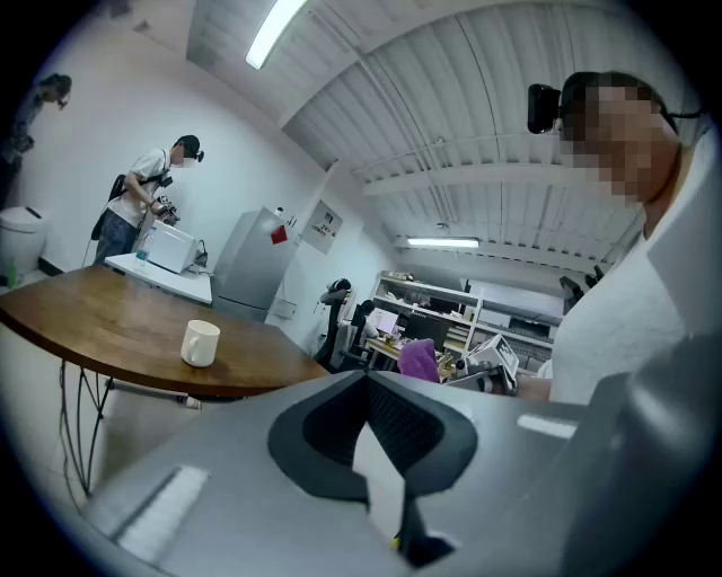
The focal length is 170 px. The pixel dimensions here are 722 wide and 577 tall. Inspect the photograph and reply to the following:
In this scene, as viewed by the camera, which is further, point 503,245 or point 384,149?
point 503,245

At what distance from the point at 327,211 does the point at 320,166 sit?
2.738 feet

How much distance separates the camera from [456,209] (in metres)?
2.490

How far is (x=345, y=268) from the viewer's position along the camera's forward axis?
2878 millimetres

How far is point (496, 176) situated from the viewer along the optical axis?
1431mm

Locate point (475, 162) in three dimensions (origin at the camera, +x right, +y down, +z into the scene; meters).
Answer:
(1.330, -1.503, 1.556)

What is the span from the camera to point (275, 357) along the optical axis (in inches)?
23.04

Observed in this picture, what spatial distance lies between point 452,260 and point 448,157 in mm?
2410

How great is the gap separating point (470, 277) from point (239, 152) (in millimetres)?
4565

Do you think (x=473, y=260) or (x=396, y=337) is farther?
(x=473, y=260)

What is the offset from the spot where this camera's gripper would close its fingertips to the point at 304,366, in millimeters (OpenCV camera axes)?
(-250, 264, 513)

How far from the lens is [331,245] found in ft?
8.306

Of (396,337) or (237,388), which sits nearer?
(237,388)

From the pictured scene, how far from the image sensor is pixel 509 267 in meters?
2.899

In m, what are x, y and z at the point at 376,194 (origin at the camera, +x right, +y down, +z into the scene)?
(0.191, -1.539, 2.594)

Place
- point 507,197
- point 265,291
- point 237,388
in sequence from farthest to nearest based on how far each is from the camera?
1. point 507,197
2. point 265,291
3. point 237,388

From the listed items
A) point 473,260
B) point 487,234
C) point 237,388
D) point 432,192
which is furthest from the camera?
point 473,260

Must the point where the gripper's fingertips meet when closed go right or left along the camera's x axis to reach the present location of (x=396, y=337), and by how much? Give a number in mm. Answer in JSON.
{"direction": "right", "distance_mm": 488}

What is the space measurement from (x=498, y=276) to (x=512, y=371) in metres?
3.761

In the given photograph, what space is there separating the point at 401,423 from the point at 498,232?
3.540 m

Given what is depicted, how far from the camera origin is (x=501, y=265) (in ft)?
9.871

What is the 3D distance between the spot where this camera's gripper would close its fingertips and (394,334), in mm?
2887

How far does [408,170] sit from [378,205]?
1.094m

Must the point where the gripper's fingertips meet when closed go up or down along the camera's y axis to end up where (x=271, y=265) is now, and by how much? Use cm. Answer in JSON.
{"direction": "up", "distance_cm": 27.2}

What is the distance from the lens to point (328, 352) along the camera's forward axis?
4.975 ft

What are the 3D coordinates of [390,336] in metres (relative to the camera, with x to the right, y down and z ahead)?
(0.381, 0.710, 2.401)

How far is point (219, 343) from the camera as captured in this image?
459mm
